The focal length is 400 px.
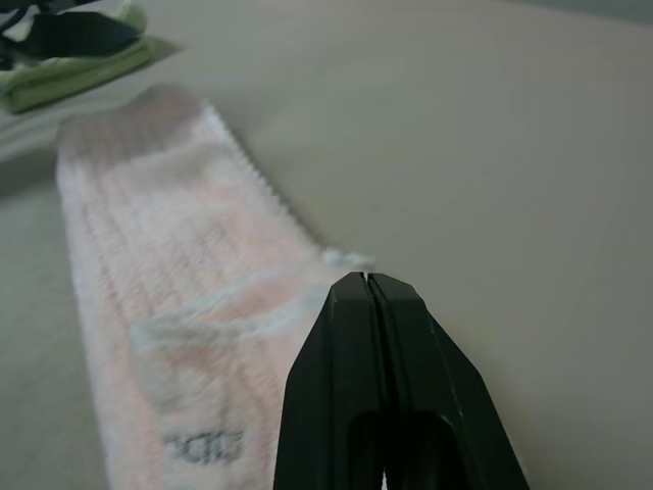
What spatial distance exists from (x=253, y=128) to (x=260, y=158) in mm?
40

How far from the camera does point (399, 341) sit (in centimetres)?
6.7

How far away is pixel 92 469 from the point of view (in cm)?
14.2

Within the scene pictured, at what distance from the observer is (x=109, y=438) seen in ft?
0.477

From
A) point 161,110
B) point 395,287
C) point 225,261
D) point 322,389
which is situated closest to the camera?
point 322,389

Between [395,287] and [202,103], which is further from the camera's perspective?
[202,103]

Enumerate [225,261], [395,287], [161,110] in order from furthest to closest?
[161,110]
[225,261]
[395,287]

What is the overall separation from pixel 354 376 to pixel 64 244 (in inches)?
8.76

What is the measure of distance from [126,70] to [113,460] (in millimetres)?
384

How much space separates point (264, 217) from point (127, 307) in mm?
80

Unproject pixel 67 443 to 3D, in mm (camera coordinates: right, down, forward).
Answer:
(-96, 75, 151)

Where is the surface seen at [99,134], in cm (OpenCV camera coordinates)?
(-16.3, -8.1, 29.4)

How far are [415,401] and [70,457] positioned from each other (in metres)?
0.149

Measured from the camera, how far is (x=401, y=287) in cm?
8.2

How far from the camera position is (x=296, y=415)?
6.1cm

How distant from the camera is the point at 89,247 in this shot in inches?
8.33

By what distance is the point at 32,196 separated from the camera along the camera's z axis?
0.261 metres

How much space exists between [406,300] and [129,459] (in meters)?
0.120

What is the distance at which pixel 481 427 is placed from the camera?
0.058 m

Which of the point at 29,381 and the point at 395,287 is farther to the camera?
the point at 29,381

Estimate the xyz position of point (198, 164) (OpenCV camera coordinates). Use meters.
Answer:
(-0.079, -0.051, 0.258)

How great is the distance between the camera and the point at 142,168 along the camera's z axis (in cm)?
25.6
